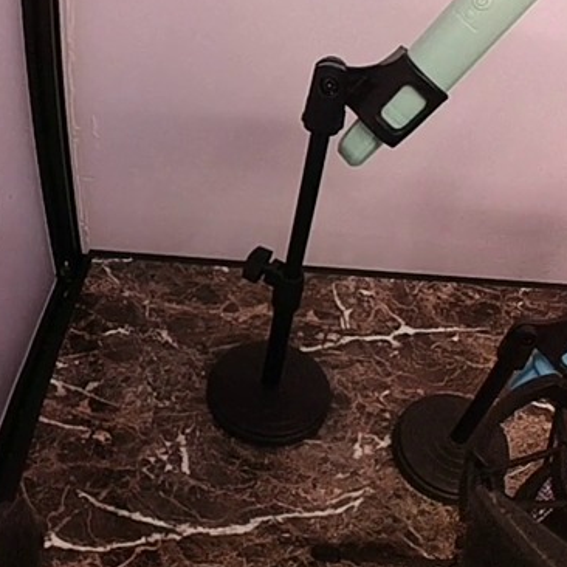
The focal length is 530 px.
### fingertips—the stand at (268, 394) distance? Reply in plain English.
Looks like 37.1 centimeters.

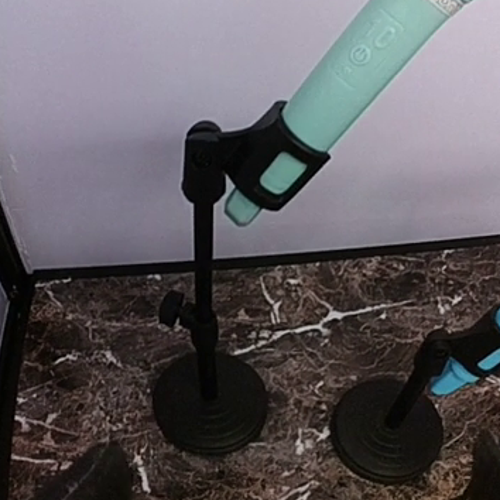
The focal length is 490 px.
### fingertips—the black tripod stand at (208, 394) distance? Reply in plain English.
Looks like 35.4 centimeters.

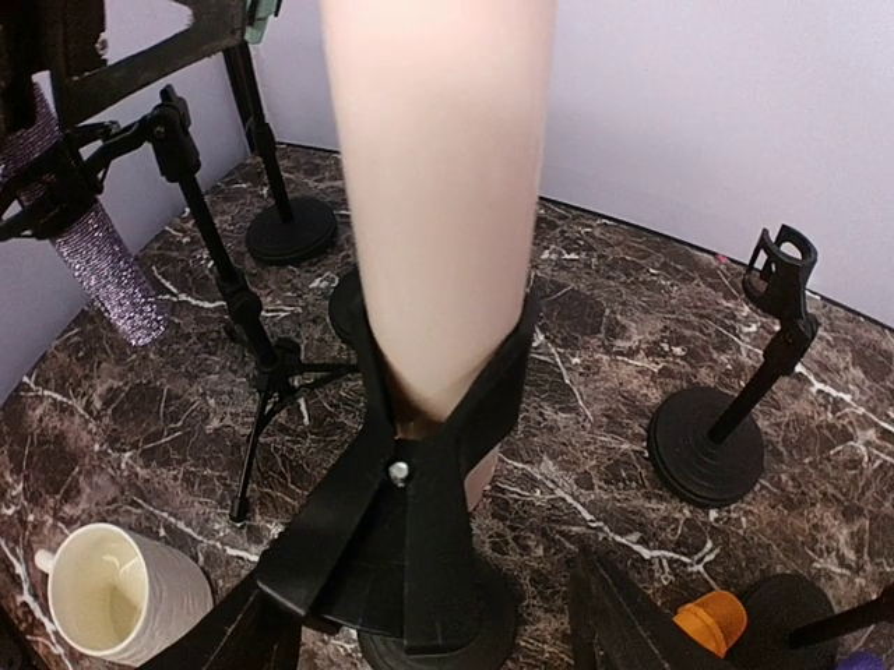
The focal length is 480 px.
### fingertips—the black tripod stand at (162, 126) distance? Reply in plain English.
Looks like 22.7 centimeters.

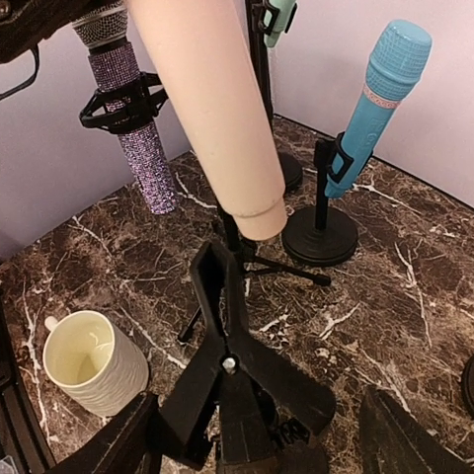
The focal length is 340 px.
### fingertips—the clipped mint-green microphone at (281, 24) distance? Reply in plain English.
Looks like 42.9 centimeters.

